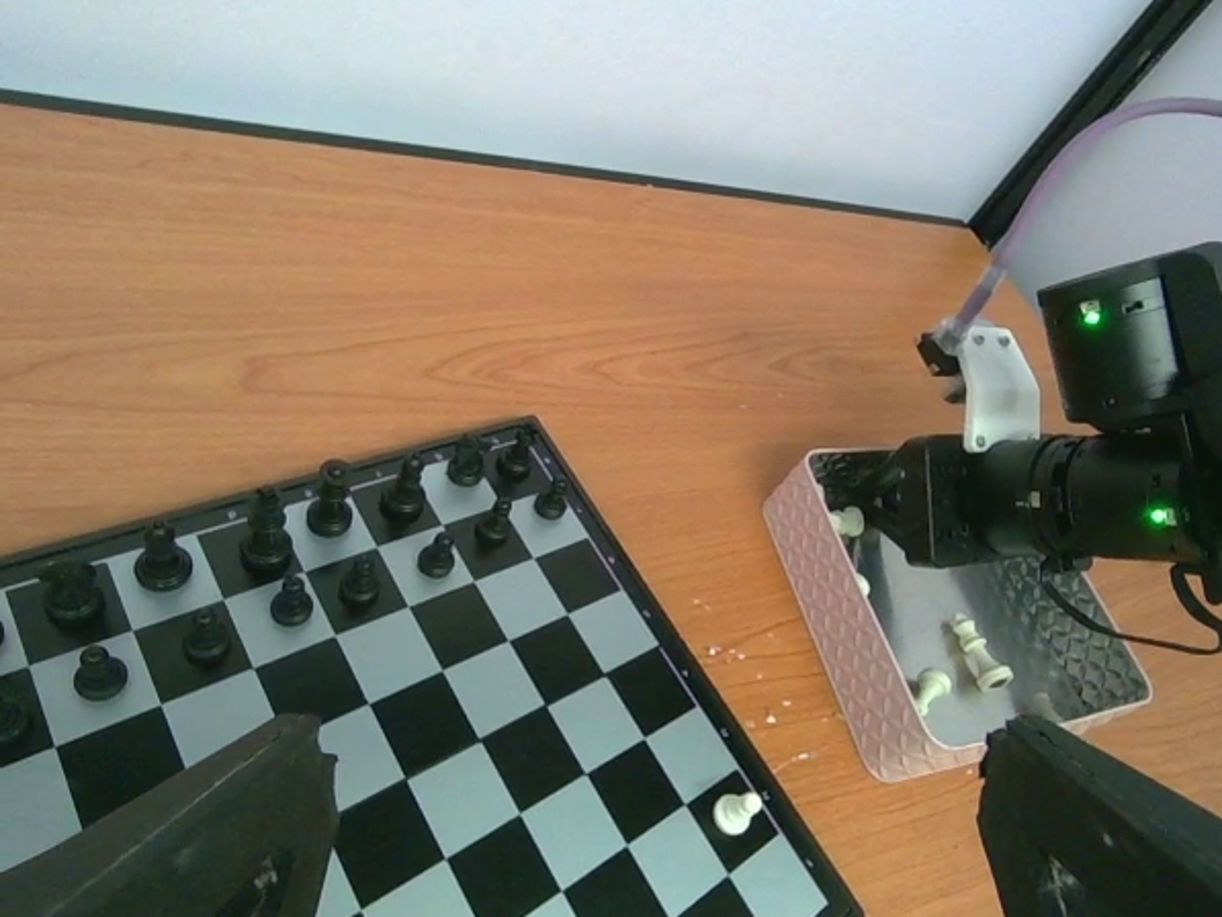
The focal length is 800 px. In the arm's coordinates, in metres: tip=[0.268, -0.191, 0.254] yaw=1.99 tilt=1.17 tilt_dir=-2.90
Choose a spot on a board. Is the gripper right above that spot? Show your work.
Board: at (529, 735)
Where the gripper would land: below the picture
Gap right in the picture ≈ 0.035 m
Gap up in the picture ≈ 0.094 m
Picture right, in the arm's axes = (cos(yaw), sin(yaw)) = (cos(1.99), sin(1.99)) = (-0.407, 0.913)
Picture up, in the arm's axes = (-sin(yaw), cos(yaw)) = (-0.913, -0.407)
Move = gap right × picture right + gap up × picture up = 0.035 × (-0.407, 0.913) + 0.094 × (-0.913, -0.407) = (-0.100, -0.006) m
Target = tip + move = (0.268, -0.191) + (-0.100, -0.006) = (0.168, -0.197) m
Length of the move = √((-0.100)² + (-0.006)²) = 0.100 m
Lined up (within 0.02 m)? 0.100 ≥ 0.02, so no
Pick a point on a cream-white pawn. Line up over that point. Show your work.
Cream-white pawn: at (989, 674)
Where the gripper would land: below the picture
Gap right in the picture ≈ 0.287 m
Gap up in the picture ≈ 0.165 m
Picture right, in the arm's axes = (cos(yaw), sin(yaw)) = (cos(1.99), sin(1.99)) = (-0.407, 0.913)
Picture up, in the arm's axes = (-sin(yaw), cos(yaw)) = (-0.913, -0.407)
Move = gap right × picture right + gap up × picture up = 0.287 × (-0.407, 0.913) + 0.165 × (-0.913, -0.407) = (-0.267, 0.195) m
Target = tip + move = (0.268, -0.191) + (-0.267, 0.195) = (0.001, 0.004) m
Length of the move = √((-0.267)² + 0.195²) = 0.331 m
Already lined up (within 0.02 m)? 0.331 ≥ 0.02, so no
